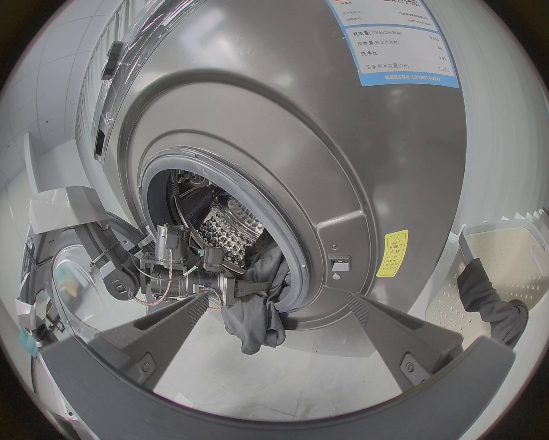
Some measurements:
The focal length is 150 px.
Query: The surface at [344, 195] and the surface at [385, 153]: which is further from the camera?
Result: the surface at [344, 195]
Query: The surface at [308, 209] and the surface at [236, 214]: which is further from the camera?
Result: the surface at [236, 214]
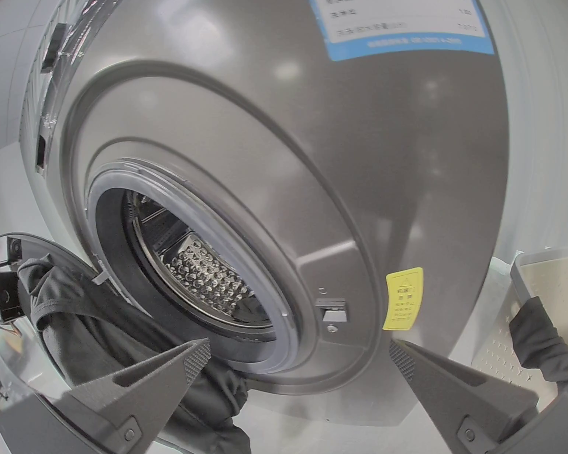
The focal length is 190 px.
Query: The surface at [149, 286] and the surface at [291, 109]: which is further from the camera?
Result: the surface at [149, 286]
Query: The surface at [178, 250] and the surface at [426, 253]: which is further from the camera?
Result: the surface at [178, 250]
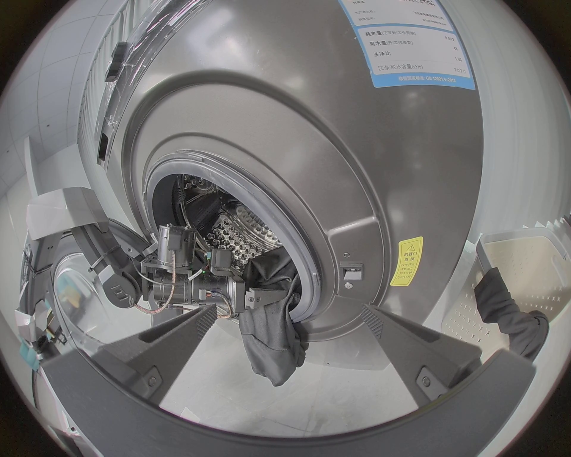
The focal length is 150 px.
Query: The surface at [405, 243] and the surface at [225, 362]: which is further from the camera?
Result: the surface at [225, 362]
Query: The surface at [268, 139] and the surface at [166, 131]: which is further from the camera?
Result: the surface at [166, 131]
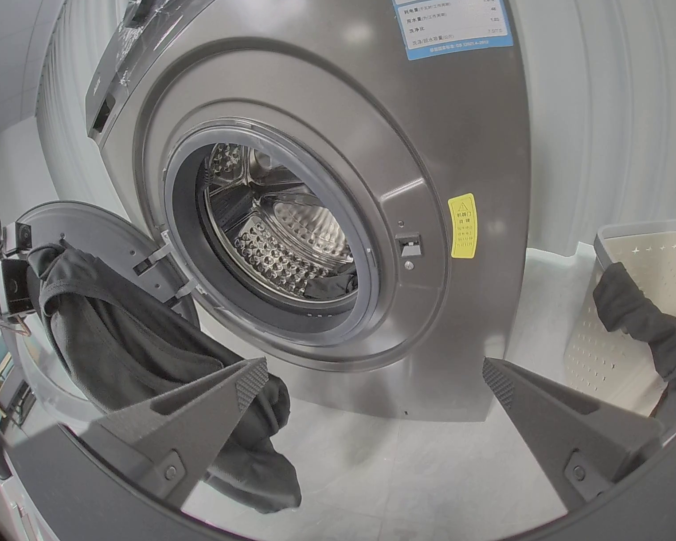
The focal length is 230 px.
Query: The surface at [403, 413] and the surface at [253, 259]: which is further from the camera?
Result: the surface at [253, 259]
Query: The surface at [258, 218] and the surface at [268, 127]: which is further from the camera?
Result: the surface at [258, 218]
